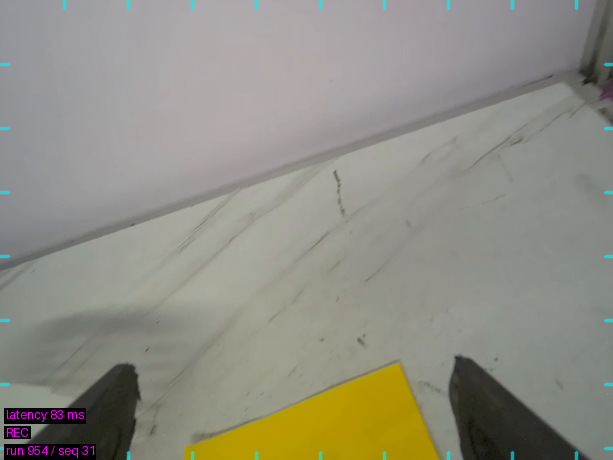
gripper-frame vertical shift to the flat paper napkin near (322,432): down: 18.8 cm
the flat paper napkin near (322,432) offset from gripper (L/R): right: 2.9 cm
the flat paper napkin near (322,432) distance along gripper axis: 8.7 cm
